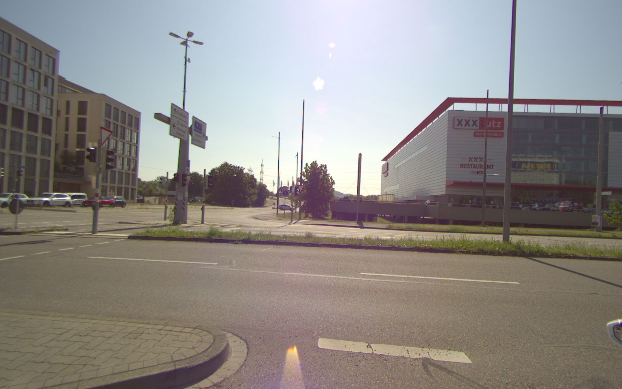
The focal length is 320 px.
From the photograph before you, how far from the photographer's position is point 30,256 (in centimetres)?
702

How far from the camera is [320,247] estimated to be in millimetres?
9927

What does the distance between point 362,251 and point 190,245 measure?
5.07m

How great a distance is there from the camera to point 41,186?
5586 cm

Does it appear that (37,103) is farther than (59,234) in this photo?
Yes

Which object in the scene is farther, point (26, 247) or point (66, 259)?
point (26, 247)

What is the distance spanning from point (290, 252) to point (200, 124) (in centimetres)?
1620

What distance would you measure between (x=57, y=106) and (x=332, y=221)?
2964 inches

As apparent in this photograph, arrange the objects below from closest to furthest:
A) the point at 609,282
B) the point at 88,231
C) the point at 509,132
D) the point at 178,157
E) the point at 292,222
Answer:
the point at 609,282 → the point at 509,132 → the point at 88,231 → the point at 178,157 → the point at 292,222

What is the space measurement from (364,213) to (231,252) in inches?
1257

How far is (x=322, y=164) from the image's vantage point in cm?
4554

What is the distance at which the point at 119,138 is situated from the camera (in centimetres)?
7625

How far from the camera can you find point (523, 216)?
3193 cm

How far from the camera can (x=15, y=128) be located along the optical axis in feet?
166

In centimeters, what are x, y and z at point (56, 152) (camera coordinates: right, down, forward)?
(-5625, -937, 6983)

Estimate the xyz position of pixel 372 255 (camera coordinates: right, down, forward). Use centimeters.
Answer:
(158, 150, 850)

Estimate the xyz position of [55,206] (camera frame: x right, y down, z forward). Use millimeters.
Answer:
(-23469, 880, 29083)

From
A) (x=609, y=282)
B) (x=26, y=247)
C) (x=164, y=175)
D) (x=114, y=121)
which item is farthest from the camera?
(x=114, y=121)

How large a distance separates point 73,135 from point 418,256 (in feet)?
275

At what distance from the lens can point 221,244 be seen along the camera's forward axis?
9833 mm

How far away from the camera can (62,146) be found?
2749 inches

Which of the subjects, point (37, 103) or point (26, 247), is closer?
point (26, 247)

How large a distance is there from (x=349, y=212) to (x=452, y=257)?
38527 mm
